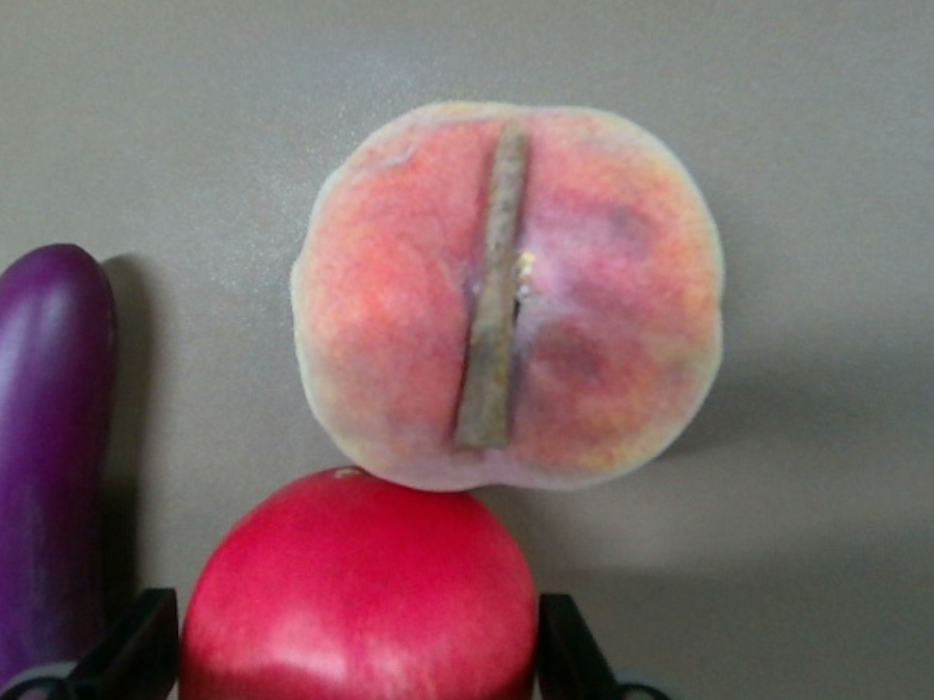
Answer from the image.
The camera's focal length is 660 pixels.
Question: Which way, left or right, would the round red pomegranate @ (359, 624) travel in the picture if someone kicked it straight at the peach? Format: JSON
Answer: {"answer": "right"}

Question: If the peach switched sides relative to the gripper, would it end up on the camera's right? Format: JSON
Answer: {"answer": "no"}

Question: If the image were displayed upside down on a monitor, which of the round red pomegranate or the peach would a viewer see further down the screen? Format: JSON
Answer: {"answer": "the peach"}

